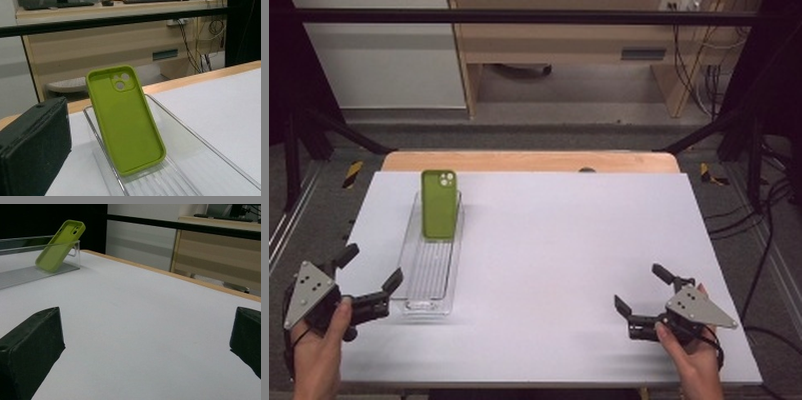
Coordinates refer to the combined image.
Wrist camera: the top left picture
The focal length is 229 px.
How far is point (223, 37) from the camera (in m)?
1.873
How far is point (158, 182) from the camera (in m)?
0.281
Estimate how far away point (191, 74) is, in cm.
191.1
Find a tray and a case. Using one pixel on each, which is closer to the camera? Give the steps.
Tray: at (202, 175), depth ≈ 26.4 cm
Case: at (125, 119), depth ≈ 32.1 cm
Compare the depths: 26.4 < 32.1
Closer to the camera: tray
